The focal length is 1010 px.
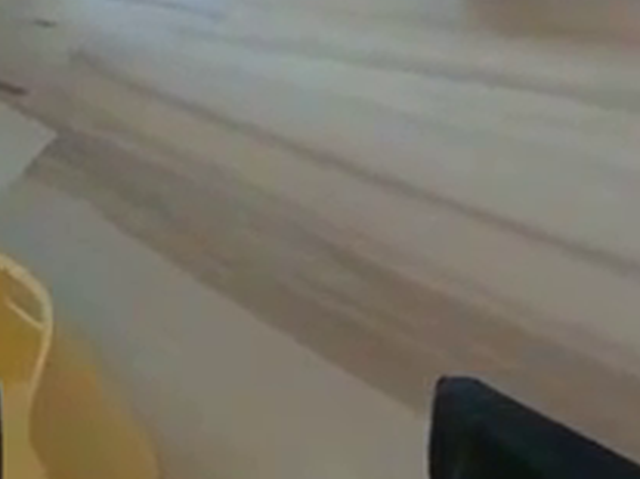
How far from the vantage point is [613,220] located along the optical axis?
236mm

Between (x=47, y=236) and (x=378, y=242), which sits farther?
(x=47, y=236)

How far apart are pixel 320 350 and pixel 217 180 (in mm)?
88

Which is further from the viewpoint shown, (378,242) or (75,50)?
(75,50)

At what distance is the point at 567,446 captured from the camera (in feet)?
0.298

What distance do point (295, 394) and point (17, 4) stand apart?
1.148ft

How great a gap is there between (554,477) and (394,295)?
6.53 inches

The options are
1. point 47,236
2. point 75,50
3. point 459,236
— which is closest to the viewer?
point 459,236

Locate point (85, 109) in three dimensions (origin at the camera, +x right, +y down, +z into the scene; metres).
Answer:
(-0.094, -0.052, 0.395)

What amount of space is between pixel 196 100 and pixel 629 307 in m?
0.184

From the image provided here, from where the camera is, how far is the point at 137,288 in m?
0.299

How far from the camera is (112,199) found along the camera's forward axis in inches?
13.37

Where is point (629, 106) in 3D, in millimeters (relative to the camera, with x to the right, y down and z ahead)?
(71, -32, 257)

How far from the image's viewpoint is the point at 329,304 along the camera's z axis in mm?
259

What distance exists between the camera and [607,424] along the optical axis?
20.3cm

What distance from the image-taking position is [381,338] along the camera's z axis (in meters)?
0.243

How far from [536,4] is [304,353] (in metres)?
0.124

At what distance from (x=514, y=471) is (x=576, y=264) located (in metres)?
0.149

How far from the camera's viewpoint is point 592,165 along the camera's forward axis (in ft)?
0.820

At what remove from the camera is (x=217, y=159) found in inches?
12.81

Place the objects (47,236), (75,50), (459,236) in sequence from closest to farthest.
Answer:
(459,236) → (47,236) → (75,50)

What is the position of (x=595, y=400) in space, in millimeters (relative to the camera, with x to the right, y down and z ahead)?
(51, 31, 208)

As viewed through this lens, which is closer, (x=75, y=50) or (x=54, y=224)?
(x=54, y=224)
